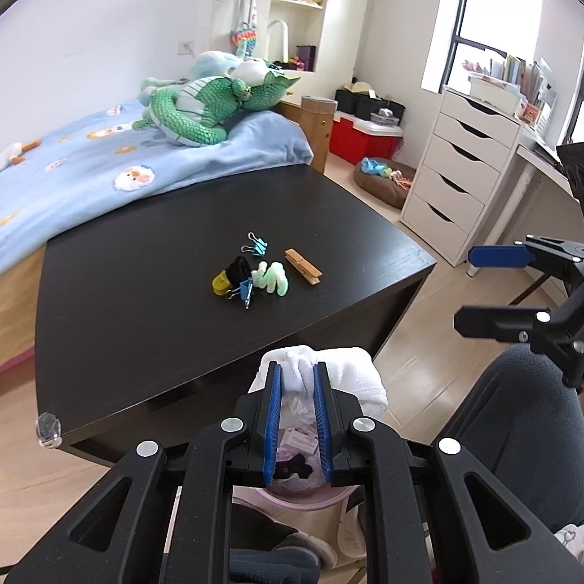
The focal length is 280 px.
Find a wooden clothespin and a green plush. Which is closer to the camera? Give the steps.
Wooden clothespin: pixel (305, 268), depth ≈ 34.0 cm
Green plush: pixel (190, 114), depth ≈ 47.7 cm
Compare the depths: 34.0 < 47.7
Answer: wooden clothespin
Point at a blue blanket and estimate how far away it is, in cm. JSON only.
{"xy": [95, 165], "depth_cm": 50.6}
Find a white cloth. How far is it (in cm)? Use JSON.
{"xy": [352, 372], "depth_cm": 13.1}
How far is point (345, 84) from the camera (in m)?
1.395
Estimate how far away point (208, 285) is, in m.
0.321
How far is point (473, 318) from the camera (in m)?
0.120
